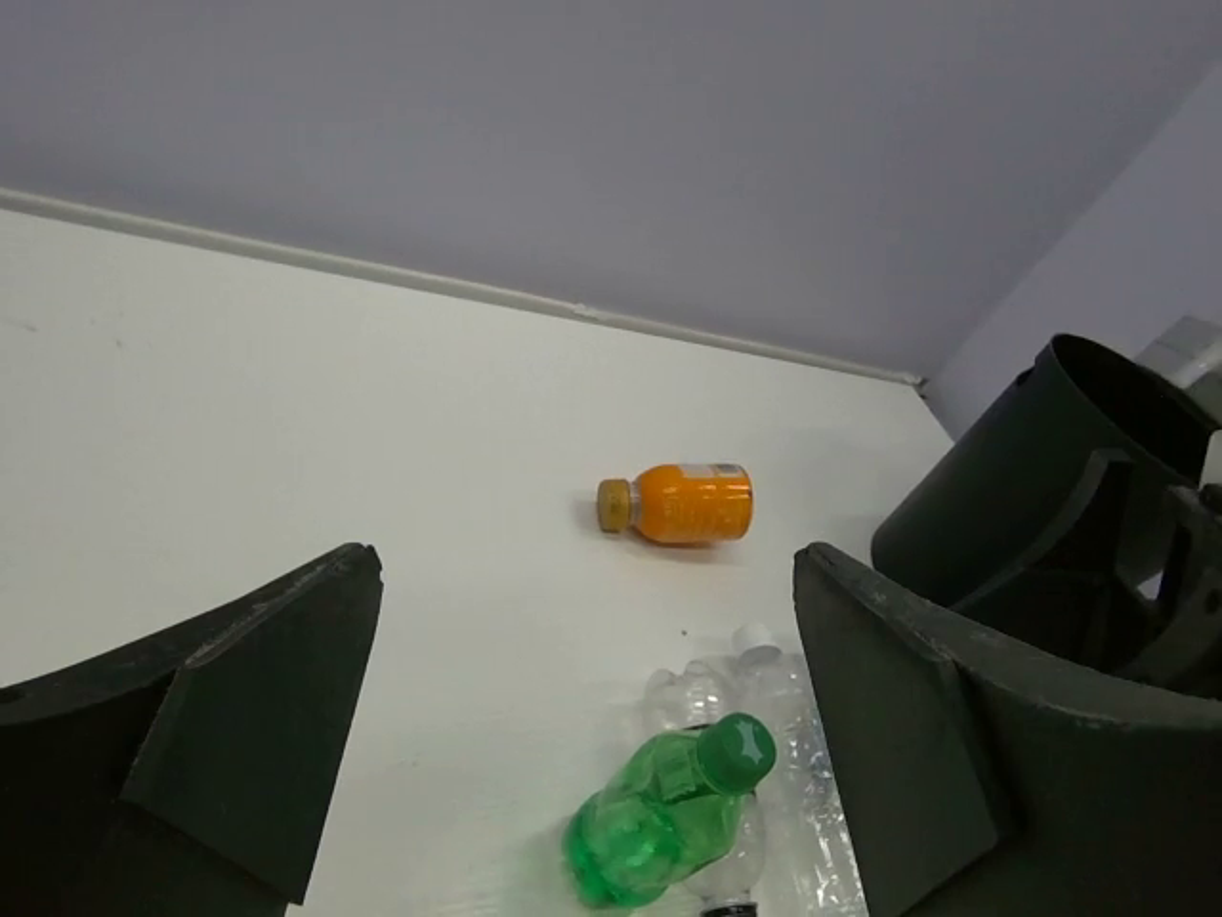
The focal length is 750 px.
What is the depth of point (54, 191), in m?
0.599
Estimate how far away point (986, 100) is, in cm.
76.1
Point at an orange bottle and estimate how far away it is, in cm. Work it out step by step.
Position in the image: (680, 505)
Endpoints: (596, 505), (753, 505)
Size in pixels = 753 - 596 = 157 px
Physical size: about 12.3 cm
Depth = focal length * physical size / size in pixels = 750 * 12.3 / 157 = 58.8 cm
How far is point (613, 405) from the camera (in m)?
0.711
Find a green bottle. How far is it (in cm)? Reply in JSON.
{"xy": [669, 812], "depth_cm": 35.1}
